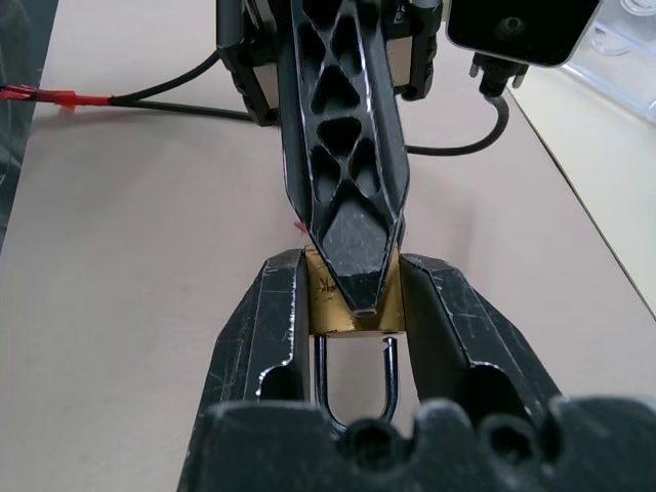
What's the depth of point <189, 300> in this frame, in centimetres? 21.6 cm, roughly.
Tell me the distance from the viewpoint to point <22, 423>. Measure in centimetres. Close to 17.3 cm.
Depth-wise, point <160, 387> or point <400, 36>: which comes first? Closer: point <400, 36>
quick check: point <492, 273> or point <139, 361> closer to cam? I'd say point <139, 361>.
How far from the camera would you say point <34, 166> is, in centimetres? Approximately 24.0 cm.
